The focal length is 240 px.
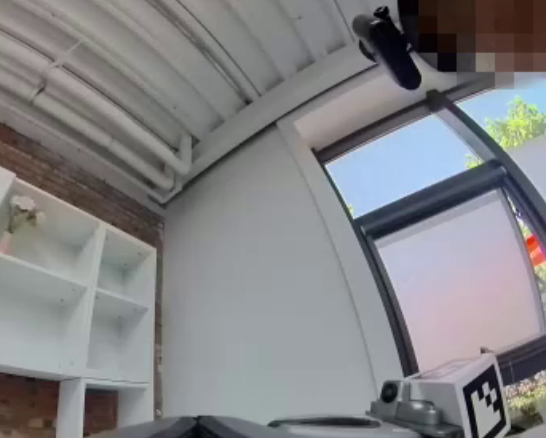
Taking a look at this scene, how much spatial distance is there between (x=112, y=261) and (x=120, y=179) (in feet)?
2.509

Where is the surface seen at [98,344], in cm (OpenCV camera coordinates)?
(-76.0, 53.0, 77.4)

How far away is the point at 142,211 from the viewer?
67.34 inches

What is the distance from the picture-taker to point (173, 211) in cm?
188.7

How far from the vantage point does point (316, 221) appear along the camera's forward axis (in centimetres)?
123.1

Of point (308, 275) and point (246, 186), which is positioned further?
point (246, 186)

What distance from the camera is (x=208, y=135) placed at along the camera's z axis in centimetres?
193.3

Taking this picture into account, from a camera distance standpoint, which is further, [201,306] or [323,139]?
[323,139]

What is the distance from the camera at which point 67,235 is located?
856mm

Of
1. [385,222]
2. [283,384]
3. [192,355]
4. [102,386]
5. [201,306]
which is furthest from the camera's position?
[385,222]

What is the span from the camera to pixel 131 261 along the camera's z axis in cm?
110.6

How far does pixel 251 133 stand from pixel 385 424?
1.851 m

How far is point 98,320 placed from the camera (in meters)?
0.839

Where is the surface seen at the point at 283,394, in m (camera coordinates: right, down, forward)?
(0.082, 0.684, 0.822)

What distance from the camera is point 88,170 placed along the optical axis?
1397 millimetres

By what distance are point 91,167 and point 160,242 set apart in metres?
0.750

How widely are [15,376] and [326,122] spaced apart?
7.397 feet

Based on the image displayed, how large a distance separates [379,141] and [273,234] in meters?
1.081

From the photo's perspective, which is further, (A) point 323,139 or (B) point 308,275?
(A) point 323,139

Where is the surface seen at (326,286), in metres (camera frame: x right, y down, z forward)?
(0.234, 0.276, 1.027)

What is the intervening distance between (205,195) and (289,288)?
102.6 centimetres

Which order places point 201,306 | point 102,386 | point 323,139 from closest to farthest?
point 102,386 < point 201,306 < point 323,139

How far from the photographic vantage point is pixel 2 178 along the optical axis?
21.49 inches
